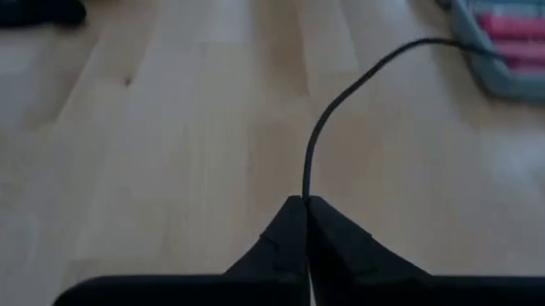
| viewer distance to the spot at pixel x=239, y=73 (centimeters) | 24.6 |
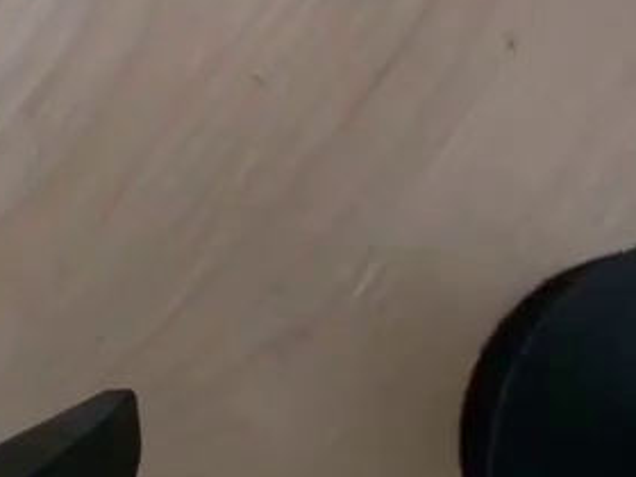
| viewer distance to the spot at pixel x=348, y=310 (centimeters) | 13.1 |
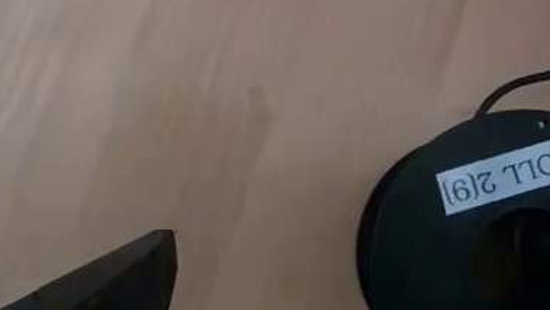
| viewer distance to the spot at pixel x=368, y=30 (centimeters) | 14.1 |
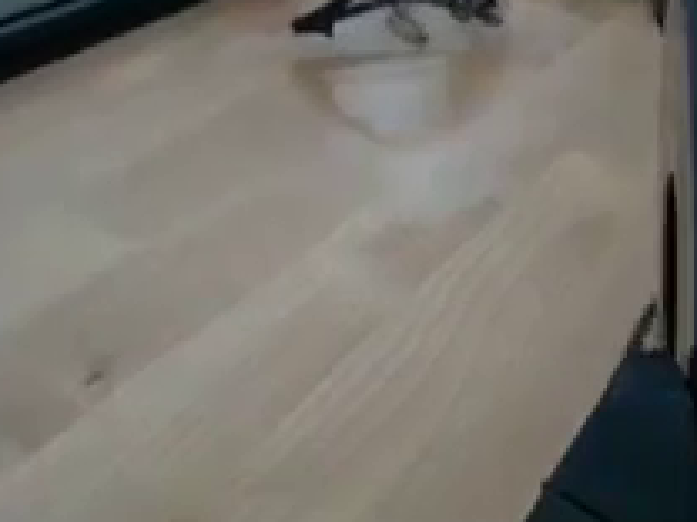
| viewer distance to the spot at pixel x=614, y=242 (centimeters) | 38.7 |
